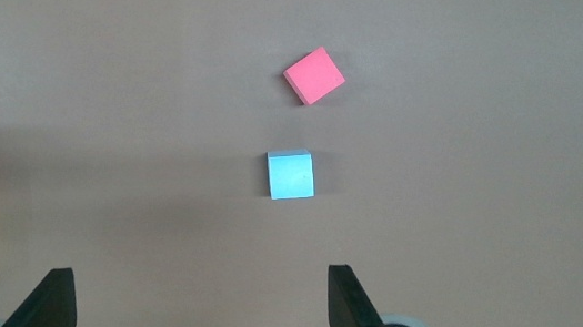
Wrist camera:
<question>Figure out the distance from the fingertips to the light blue cube at [290, 169]. [inches] Tell me briefly.</question>
<answer>17.5 in, roughly.</answer>
